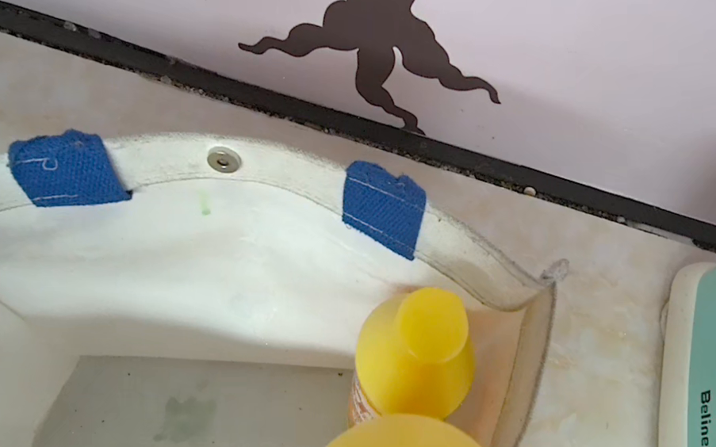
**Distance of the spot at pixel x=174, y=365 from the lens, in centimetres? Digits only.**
42.9

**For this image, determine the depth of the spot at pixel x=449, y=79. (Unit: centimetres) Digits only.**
49.3

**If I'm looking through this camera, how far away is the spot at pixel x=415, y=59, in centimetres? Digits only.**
48.7

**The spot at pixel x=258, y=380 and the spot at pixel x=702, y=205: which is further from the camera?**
spot at pixel x=702, y=205

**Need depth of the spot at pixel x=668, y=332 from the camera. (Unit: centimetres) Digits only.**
42.7

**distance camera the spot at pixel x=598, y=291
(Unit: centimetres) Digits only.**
45.6

